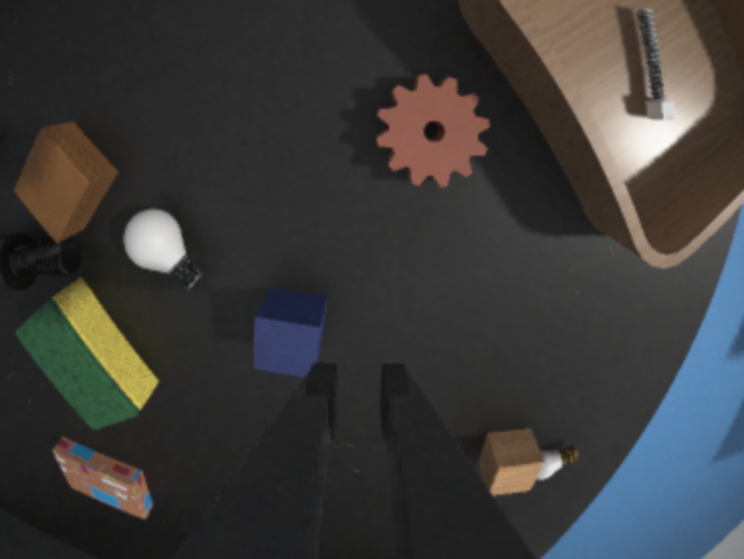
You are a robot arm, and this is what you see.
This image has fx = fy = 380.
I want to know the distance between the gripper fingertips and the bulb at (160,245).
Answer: 0.117 metres
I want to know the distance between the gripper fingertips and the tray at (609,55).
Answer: 0.193 metres
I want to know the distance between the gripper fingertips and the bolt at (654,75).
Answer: 0.202 metres
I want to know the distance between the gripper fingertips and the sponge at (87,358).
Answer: 0.175 metres
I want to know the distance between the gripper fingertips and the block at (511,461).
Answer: 0.170 metres
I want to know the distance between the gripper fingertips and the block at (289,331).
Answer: 0.069 metres
